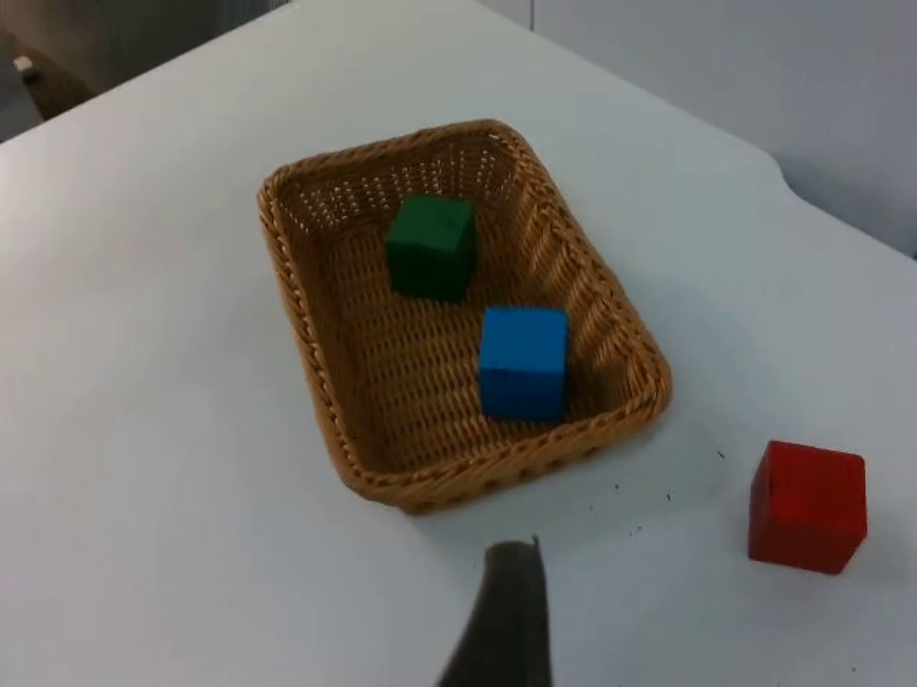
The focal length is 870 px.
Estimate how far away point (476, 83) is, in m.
0.782
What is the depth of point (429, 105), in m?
0.766
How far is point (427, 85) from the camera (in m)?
0.784
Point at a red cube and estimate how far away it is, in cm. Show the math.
Location: (810, 504)
Opposite edges: (799, 568), (820, 448)
Size in the image = √((820 - 799)² + (568 - 448)²) = 122 px
Real size ≈ 6.7 cm
Distance = focal length × real size / size in the image = 870 × 6.7 / 122 = 47.8 cm
